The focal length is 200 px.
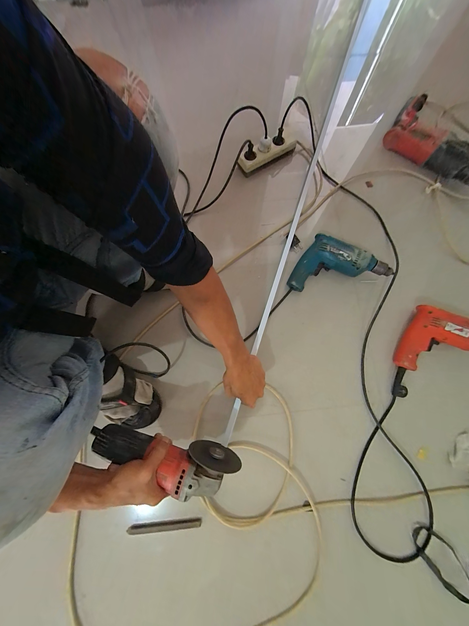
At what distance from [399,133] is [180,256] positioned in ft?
2.748

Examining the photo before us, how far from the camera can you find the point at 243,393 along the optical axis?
407 millimetres

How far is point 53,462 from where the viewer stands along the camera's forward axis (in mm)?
169

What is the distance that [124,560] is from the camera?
17.25 inches

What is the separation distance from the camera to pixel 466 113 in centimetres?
67.2

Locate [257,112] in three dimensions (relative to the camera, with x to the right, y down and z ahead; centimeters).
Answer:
(6.0, -53.0, 53.3)

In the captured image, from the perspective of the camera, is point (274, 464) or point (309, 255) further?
point (309, 255)

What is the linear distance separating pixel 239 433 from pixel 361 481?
11.63 inches

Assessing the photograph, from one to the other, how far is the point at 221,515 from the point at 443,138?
3.769ft

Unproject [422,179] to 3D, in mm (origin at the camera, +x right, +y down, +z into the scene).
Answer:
(573, -407, 615)

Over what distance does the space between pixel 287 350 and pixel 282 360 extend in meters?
0.028

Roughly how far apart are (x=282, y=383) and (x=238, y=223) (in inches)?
18.26

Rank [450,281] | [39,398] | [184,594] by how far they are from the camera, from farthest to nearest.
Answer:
[450,281] → [184,594] → [39,398]

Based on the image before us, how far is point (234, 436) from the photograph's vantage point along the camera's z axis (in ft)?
1.590

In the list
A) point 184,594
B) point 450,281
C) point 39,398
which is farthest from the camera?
point 450,281

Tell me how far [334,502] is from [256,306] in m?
0.483

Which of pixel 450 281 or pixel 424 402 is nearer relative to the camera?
pixel 424 402

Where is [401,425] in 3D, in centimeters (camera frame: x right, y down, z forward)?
(40.2, 27.2, 48.5)

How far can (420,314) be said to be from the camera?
507mm

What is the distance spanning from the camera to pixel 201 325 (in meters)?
0.341

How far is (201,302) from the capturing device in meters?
0.302

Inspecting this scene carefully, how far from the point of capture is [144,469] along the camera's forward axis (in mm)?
328
